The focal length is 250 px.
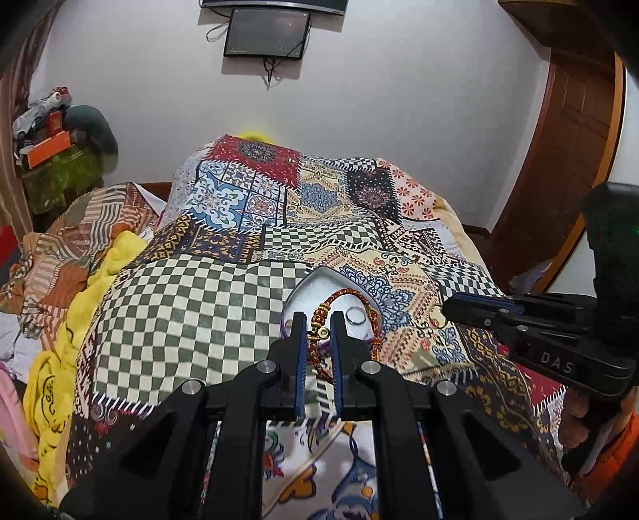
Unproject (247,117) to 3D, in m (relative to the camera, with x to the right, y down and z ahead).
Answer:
(-0.396, -0.765, 1.136)

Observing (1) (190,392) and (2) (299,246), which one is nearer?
(1) (190,392)

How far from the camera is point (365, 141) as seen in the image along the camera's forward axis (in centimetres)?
134.2

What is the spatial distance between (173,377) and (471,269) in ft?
1.57

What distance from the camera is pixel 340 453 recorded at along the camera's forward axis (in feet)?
0.47

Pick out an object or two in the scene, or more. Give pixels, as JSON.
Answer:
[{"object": "dark screen", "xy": [266, 34]}]

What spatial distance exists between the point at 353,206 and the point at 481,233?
2.00 m

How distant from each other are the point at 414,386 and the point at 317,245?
0.32 metres

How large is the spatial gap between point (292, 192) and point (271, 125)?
0.86 meters

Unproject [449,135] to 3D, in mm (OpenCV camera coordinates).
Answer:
(874, -824, 1345)

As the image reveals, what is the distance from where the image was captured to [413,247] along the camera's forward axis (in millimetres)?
444

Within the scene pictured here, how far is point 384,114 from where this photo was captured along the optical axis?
123.2 cm

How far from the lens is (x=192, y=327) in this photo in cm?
21.2

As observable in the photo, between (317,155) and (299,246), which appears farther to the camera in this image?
(317,155)

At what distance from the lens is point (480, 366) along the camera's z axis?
0.695ft

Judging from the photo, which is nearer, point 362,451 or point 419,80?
point 362,451

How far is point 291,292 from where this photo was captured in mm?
251

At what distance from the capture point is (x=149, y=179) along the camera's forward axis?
3.999 feet
